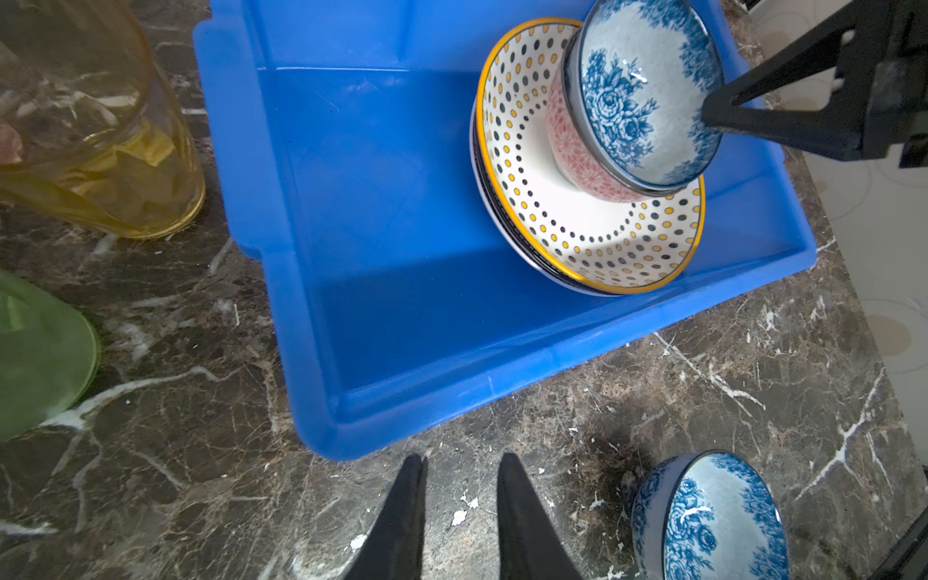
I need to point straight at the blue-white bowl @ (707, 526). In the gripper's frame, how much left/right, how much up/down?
Right 20.3 cm / down 19.0 cm.
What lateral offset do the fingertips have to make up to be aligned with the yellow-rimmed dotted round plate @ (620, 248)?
Right 13.2 cm.
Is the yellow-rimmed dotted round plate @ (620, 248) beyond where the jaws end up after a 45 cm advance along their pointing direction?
Nope.
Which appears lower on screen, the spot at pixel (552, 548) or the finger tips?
The spot at pixel (552, 548).
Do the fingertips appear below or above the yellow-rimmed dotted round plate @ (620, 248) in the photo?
Below.
